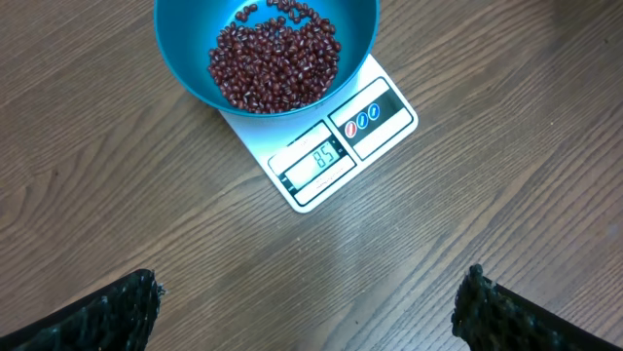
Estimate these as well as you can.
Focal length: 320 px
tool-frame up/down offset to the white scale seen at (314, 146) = Down by 1.4 in.
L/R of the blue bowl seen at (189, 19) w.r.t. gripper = Left.
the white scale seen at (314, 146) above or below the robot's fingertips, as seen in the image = Above.
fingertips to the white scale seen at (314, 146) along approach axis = 8.4 in.
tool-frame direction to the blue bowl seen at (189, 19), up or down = Up.
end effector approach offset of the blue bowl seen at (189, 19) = 8.9 in.
